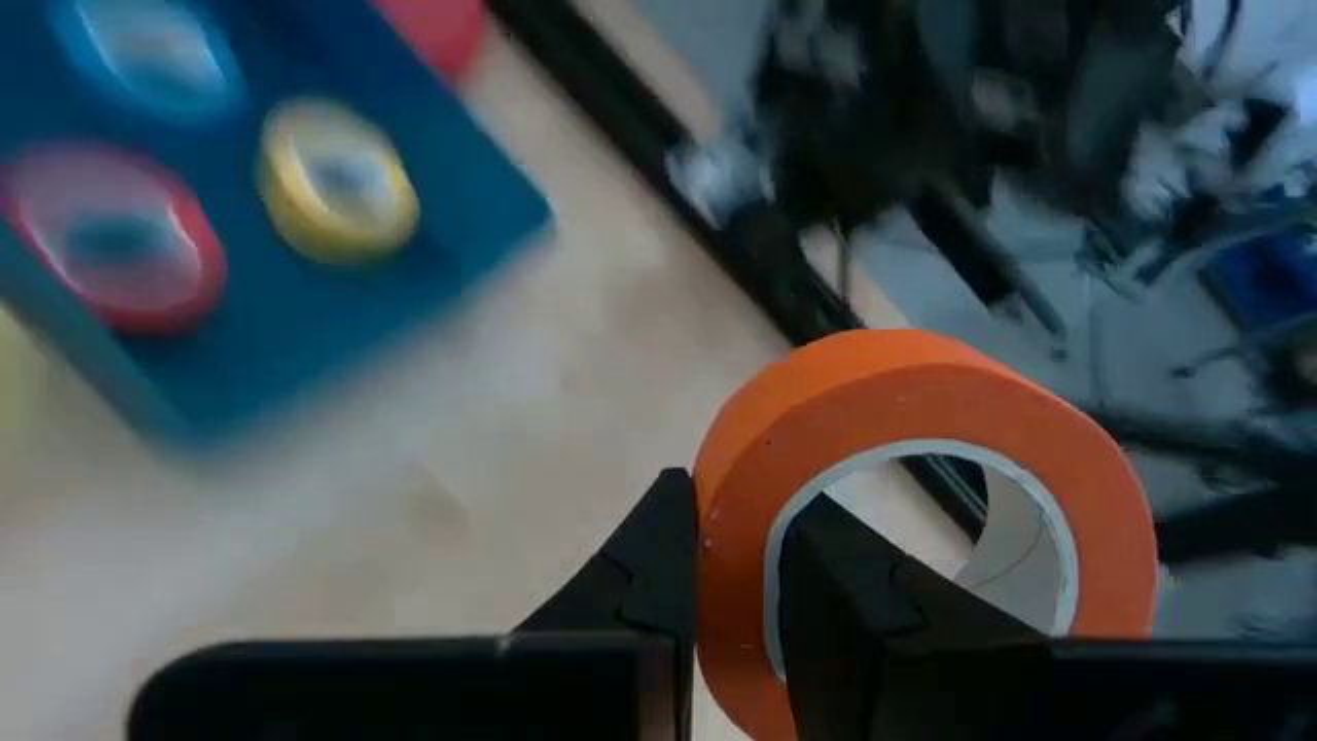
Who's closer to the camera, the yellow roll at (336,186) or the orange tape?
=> It's the orange tape.
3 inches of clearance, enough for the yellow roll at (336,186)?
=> yes
